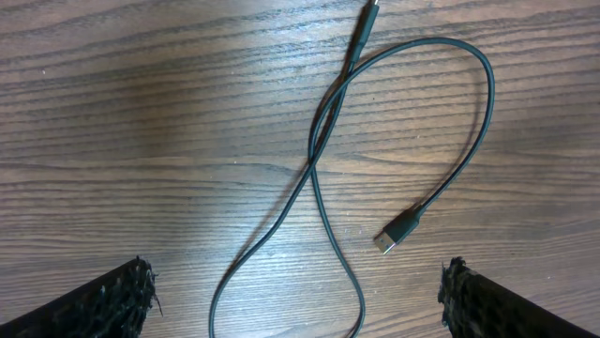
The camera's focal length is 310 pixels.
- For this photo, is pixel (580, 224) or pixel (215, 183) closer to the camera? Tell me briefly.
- Between pixel (580, 224) and pixel (215, 183), the lens is nearest to pixel (215, 183).
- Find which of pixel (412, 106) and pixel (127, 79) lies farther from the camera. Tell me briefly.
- From the camera's viewpoint, the farther of pixel (412, 106) and pixel (127, 79) is pixel (412, 106).
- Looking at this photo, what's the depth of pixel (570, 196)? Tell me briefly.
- Along the camera's viewing axis, pixel (570, 196) is 28.0 centimeters out.
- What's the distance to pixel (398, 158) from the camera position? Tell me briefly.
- The camera is separated from pixel (398, 158) by 23.0 centimeters.
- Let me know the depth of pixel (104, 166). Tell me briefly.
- The distance from the camera to pixel (104, 166) is 19.2 centimeters.
